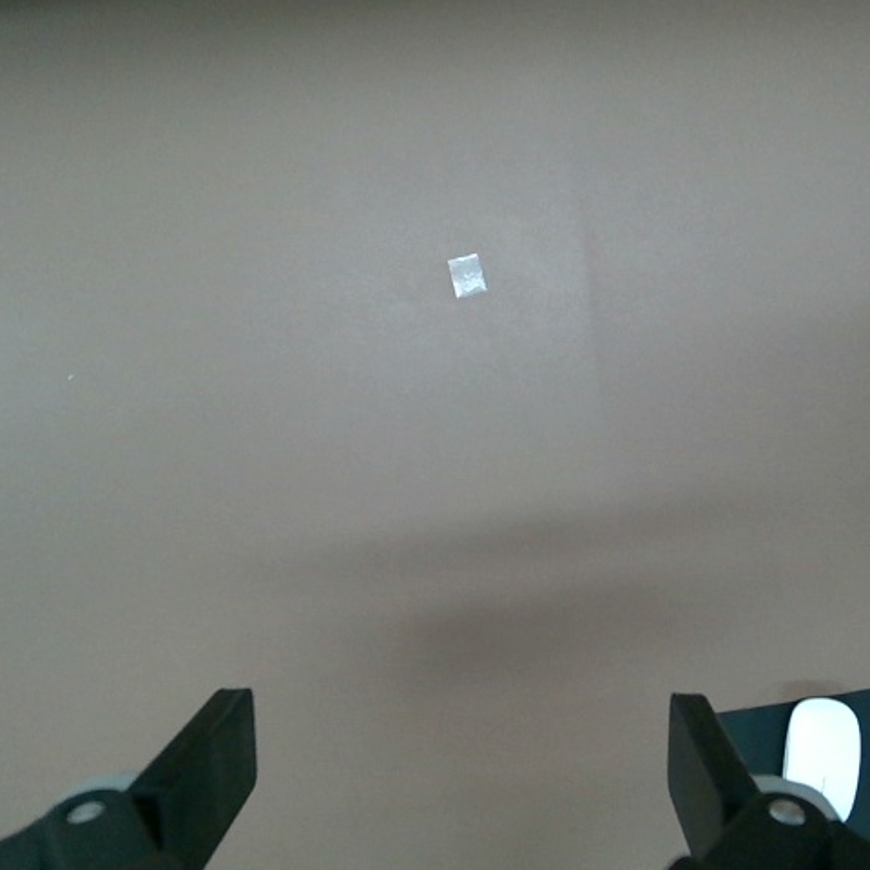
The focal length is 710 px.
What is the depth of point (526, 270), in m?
0.54
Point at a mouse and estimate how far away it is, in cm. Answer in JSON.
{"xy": [821, 751], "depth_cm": 56.3}
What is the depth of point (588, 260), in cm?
54.4
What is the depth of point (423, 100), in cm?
53.2
